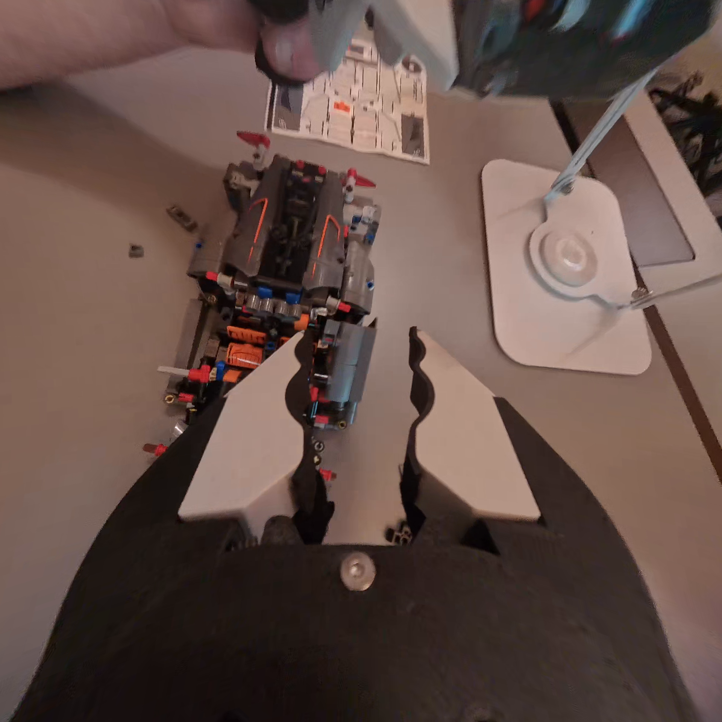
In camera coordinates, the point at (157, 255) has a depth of 227mm.
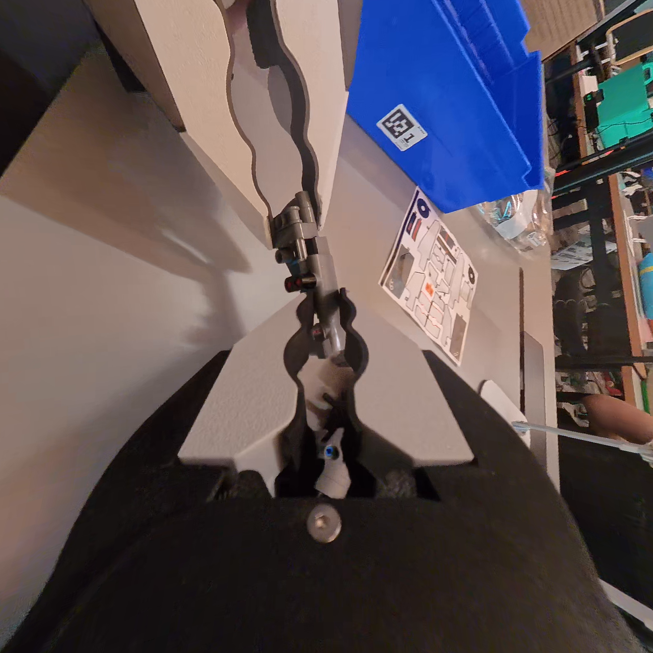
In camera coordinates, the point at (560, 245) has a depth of 3109mm.
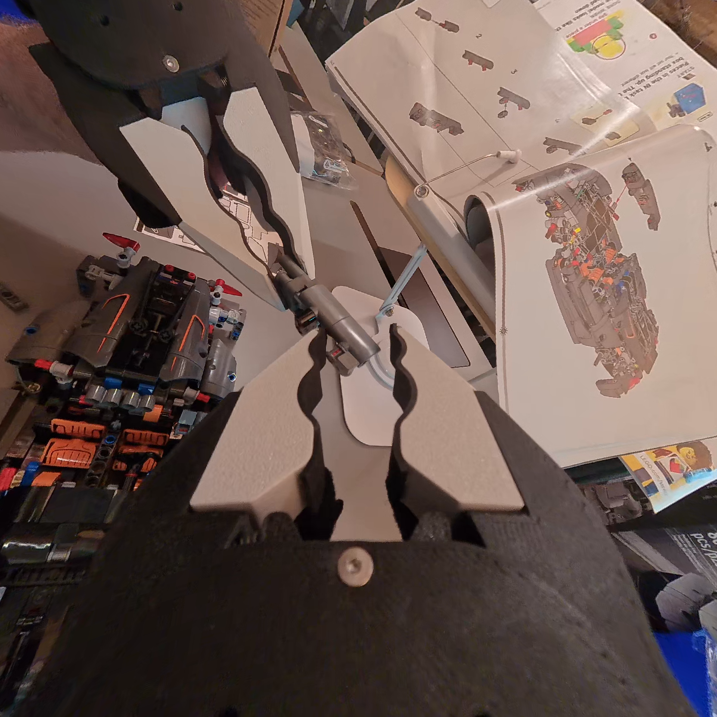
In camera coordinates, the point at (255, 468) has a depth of 69mm.
